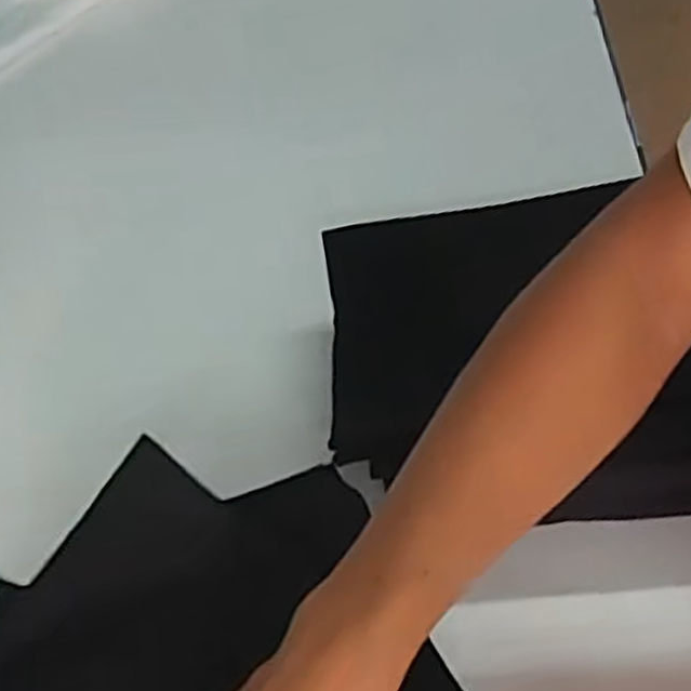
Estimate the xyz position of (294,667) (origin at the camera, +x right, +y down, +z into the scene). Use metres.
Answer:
(-0.021, 0.133, 0.367)

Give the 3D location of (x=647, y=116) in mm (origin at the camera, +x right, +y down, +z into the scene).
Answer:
(732, -556, 2005)

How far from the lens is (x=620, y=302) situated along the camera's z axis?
14.89 inches

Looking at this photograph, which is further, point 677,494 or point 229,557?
point 677,494

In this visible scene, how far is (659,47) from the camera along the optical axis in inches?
79.99

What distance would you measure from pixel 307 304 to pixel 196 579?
31.2 centimetres

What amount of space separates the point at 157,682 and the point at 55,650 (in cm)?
6.1

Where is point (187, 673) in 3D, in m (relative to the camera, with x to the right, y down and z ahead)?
(-0.084, 0.175, 0.477)

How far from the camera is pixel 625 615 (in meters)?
0.586

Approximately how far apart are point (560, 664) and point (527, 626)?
0.102 feet

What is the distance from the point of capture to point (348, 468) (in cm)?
56.2

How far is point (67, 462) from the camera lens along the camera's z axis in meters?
0.681

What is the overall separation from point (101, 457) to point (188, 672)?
251 mm

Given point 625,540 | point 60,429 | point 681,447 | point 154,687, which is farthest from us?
point 60,429

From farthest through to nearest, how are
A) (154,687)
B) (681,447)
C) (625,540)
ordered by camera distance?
(625,540) > (681,447) > (154,687)

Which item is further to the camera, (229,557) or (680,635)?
(680,635)

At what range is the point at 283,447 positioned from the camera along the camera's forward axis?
688mm

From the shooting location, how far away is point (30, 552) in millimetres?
658

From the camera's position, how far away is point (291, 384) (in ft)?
2.352

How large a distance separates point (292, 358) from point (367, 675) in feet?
1.315

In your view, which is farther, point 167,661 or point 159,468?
point 159,468

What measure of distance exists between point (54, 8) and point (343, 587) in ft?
2.938

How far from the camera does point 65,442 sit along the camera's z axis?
687 millimetres
